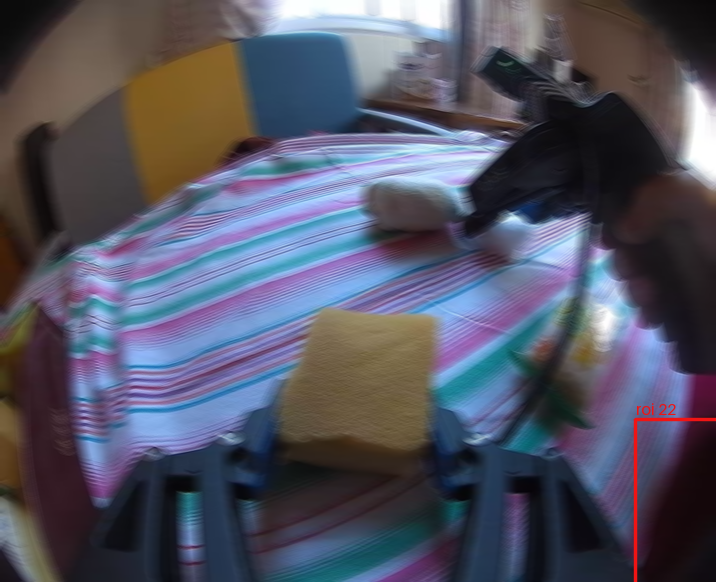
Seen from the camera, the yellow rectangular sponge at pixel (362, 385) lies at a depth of 9.1 cm.
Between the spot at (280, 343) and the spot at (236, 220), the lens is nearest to the spot at (280, 343).
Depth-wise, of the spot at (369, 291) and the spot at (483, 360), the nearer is the spot at (483, 360).
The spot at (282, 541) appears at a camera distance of 7.8 cm.
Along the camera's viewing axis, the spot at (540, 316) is 15.6 cm out.
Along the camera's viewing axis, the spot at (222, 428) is 11.3 cm out.
